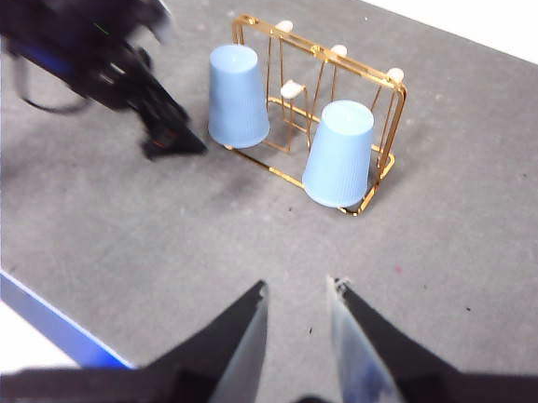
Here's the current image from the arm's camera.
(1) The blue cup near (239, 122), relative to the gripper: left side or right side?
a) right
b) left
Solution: b
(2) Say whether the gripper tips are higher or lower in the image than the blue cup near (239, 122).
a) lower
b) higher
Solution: a
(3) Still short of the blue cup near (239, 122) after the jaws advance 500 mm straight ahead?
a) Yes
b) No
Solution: b
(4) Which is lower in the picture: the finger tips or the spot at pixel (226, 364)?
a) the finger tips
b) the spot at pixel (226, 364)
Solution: b
